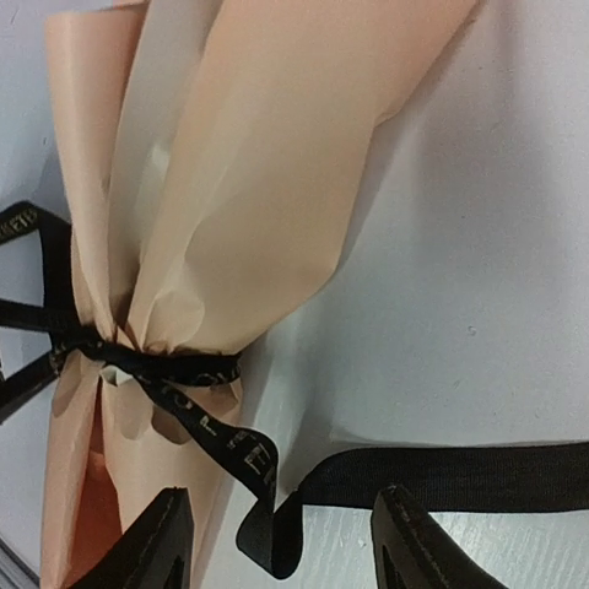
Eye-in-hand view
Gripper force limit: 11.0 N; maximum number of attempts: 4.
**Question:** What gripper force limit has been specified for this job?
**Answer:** 11.0 N

**Question:** Describe the move, relative to the hand, that would put the fingertips at the ribbon located at x=204, y=422.
**Answer:** left by 2.4 cm, then up by 0.2 cm, then forward by 2.7 cm

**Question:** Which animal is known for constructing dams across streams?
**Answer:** The beaver is known for constructing dams across streams.

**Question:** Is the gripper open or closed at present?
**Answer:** The gripper is open.

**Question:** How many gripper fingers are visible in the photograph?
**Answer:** Two fingers

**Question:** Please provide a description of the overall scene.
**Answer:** A bundle of peach-coloured wrapping material lies on a pale, smooth surface, gathered and tied with a black ribbon bearing light lettering. One end of the ribbon twists and extends towards the right side of the view. Two dark gripper fingers are visible at the lower edge.

